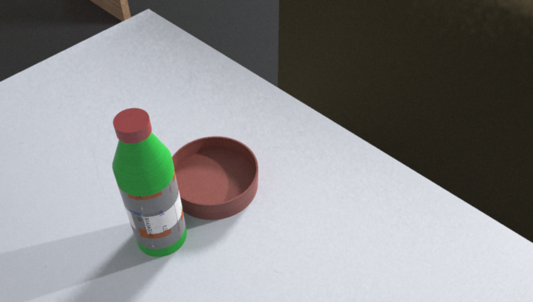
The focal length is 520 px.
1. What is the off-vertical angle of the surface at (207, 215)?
2 deg
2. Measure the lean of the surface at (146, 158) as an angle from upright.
22 deg
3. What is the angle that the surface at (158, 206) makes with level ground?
90 deg
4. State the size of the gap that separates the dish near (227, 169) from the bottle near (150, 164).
0.4 inches
